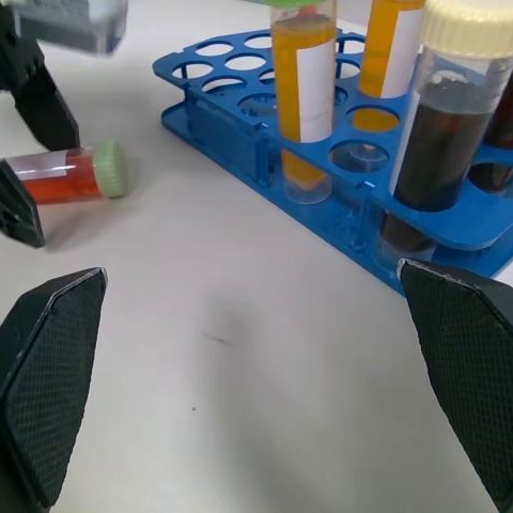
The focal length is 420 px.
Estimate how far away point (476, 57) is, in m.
0.130
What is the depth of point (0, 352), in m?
0.062
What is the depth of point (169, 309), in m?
0.208
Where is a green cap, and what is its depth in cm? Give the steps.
Position in the image: (110, 173)
Edges: (105, 142), (113, 197)
Apparent span = √((113 − 105)² + (197 − 142)²) = 56 px
Real span ≈ 3.4 cm
Distance from the camera = focal length × real span / apparent span = 420 × 3.4 / 56 = 25.5 cm
